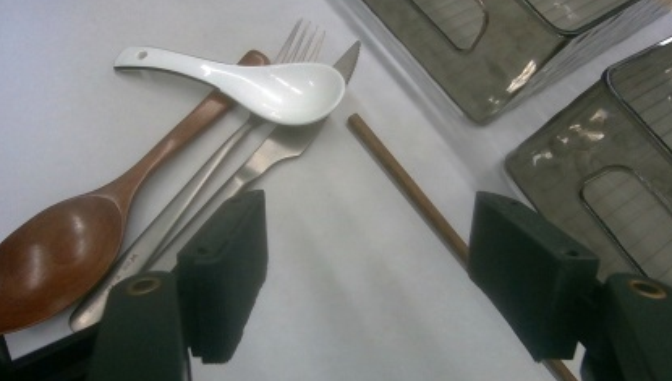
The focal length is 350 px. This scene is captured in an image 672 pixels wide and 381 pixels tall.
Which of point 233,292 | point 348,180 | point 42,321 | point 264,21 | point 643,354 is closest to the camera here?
point 643,354

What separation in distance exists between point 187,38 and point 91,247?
5.44 inches

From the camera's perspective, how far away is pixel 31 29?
0.674 ft

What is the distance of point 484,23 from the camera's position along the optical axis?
17.8cm

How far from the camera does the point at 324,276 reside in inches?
6.88

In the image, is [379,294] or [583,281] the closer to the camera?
[583,281]

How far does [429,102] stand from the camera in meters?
0.225

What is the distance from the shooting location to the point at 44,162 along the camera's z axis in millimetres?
177

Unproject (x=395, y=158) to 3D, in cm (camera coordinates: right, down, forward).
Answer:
(3.5, -1.9, 20.7)

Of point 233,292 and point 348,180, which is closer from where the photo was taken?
point 233,292

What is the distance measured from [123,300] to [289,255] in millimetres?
117

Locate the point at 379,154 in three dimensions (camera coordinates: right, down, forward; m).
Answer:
(0.025, -0.020, 0.202)

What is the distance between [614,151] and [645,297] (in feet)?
0.381

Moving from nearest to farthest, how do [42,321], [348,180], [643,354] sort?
1. [643,354]
2. [42,321]
3. [348,180]

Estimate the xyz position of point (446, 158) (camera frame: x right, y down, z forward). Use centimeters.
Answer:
(6.6, -1.9, 21.1)

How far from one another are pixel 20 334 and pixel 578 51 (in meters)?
0.304

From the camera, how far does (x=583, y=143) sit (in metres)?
0.160

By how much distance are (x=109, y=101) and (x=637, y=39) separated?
0.380m

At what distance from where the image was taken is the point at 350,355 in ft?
0.534

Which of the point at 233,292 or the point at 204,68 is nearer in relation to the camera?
the point at 233,292

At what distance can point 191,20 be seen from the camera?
0.225 metres

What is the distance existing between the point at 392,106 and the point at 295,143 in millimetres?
68

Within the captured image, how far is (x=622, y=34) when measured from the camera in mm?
244
